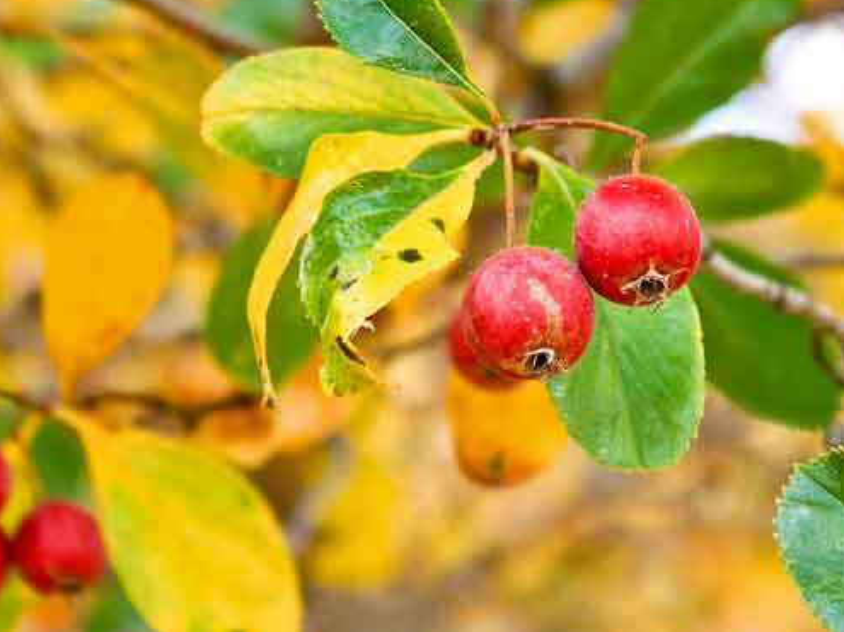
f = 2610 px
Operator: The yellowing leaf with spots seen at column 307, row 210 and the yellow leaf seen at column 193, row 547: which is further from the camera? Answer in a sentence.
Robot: Depth comparison of the yellowing leaf with spots seen at column 307, row 210 and the yellow leaf seen at column 193, row 547: the farther is the yellow leaf.
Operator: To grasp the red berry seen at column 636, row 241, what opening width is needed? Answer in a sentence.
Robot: From the image, the width of the red berry seen at column 636, row 241 is estimated at 11 millimeters.
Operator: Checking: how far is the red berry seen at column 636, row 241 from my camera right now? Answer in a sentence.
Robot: The image puts the red berry seen at column 636, row 241 at a depth of 232 millimeters.
